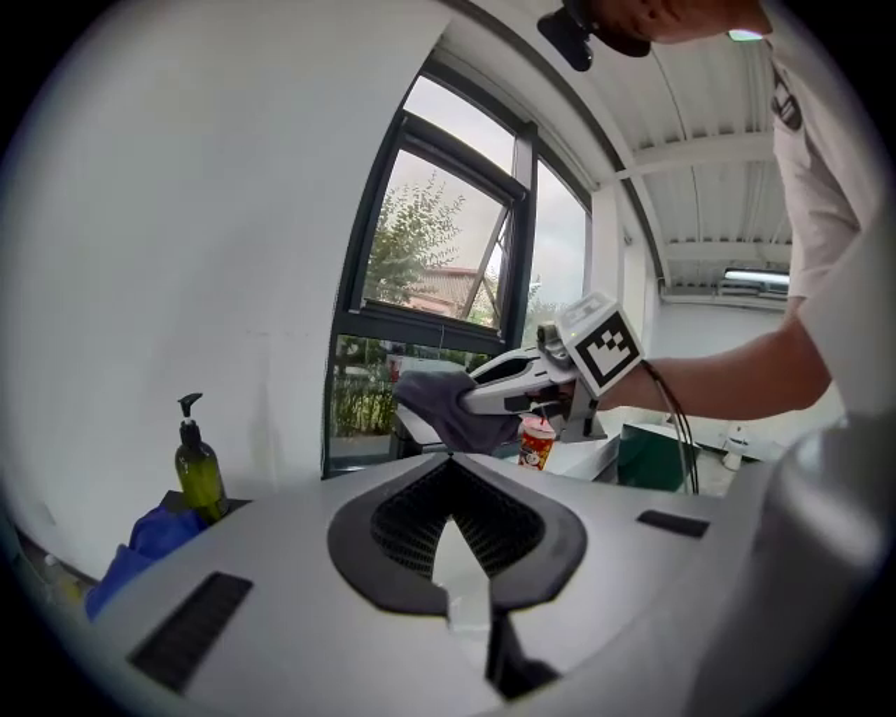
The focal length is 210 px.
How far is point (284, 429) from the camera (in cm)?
33.0
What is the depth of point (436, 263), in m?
0.835
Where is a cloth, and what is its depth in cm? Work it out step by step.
Pixel: (440, 399)
Edge pixels: (405, 372), (502, 444)
Apparent size = sqrt((502 - 405)**2 + (444 - 372)**2) = 121 px
Physical size ~ 14.5 cm
Depth = focal length * physical size / apparent size = 210 * 14.5 / 121 = 25.2 cm
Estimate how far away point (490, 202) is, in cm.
94.6
